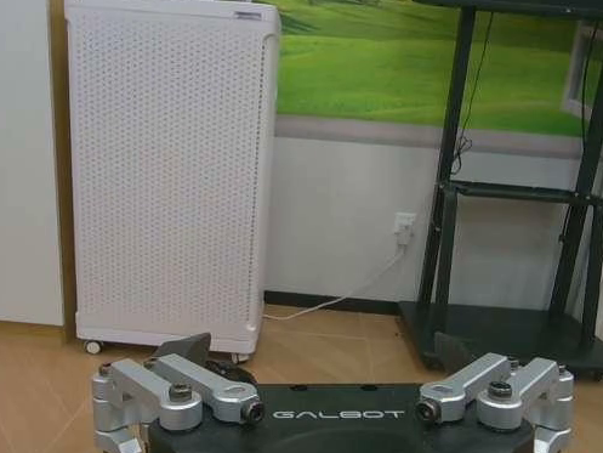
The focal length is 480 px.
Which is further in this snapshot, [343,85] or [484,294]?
[484,294]

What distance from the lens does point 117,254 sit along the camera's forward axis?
4.659ft

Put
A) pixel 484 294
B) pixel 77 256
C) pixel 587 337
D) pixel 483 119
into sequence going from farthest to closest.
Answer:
pixel 484 294 > pixel 483 119 > pixel 587 337 > pixel 77 256

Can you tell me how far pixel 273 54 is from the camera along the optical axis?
50.54 inches

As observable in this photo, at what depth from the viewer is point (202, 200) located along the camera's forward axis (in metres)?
1.372

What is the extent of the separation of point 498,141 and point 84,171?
1453 millimetres

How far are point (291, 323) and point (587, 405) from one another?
3.332 feet

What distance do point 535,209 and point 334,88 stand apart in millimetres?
919

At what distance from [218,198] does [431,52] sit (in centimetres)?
97.7

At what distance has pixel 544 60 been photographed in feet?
5.692

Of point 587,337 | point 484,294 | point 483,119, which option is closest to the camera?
point 587,337

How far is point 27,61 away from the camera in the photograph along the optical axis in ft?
4.325

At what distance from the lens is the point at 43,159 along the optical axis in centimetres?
138.3

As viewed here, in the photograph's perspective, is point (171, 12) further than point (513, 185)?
No

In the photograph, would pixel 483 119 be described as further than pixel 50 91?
Yes

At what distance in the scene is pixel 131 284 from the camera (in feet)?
4.730

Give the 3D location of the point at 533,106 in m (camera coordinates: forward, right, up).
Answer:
(1.777, 0.864, 0.448)

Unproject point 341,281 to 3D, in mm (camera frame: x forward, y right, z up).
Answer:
(1978, 165, -227)

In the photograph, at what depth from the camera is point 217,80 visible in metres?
1.290

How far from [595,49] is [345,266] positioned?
3.988ft

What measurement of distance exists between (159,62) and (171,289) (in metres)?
0.653

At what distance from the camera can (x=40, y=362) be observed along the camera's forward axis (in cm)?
143.4

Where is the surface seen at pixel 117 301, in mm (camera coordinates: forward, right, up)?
(1456, -568, -232)
